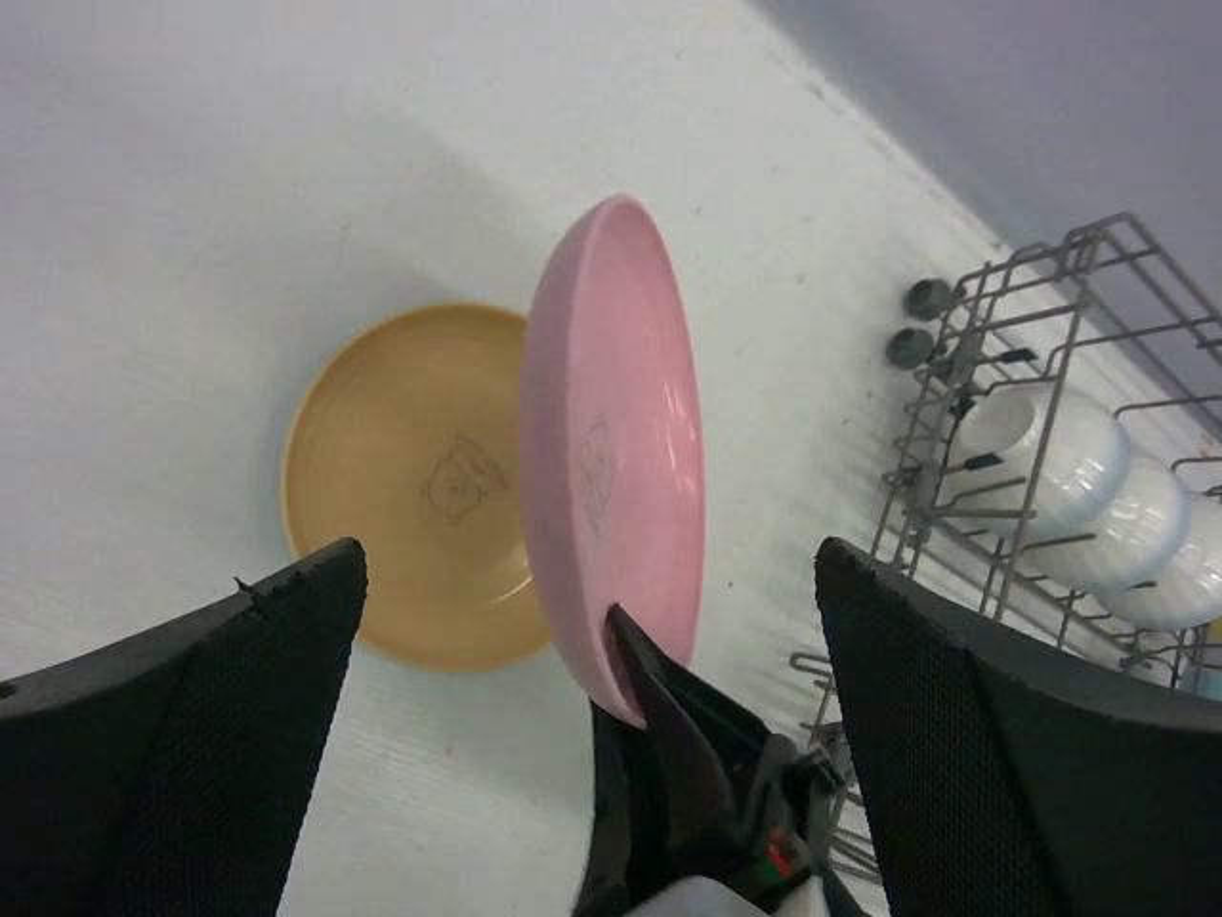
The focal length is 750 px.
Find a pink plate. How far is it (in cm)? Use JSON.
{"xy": [608, 411], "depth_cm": 32.1}
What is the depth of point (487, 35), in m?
0.449
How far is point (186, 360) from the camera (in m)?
0.369
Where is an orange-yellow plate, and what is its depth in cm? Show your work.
Location: (401, 453)
Edges: (395, 318), (422, 664)
Apparent size = √((422 - 395)² + (664 - 318)²) = 347 px
Real size ≈ 18.2 cm
Distance from the camera = focal length · real size / apparent size = 750 · 18.2 / 347 = 39.3 cm
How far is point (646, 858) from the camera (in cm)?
21.6
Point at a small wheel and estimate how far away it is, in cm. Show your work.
Location: (927, 297)
Edges: (904, 299), (951, 299)
Apparent size = 951 - 904 = 47 px
Real size ≈ 3.6 cm
Distance from the camera = focal length · real size / apparent size = 750 · 3.6 / 47 = 57.4 cm
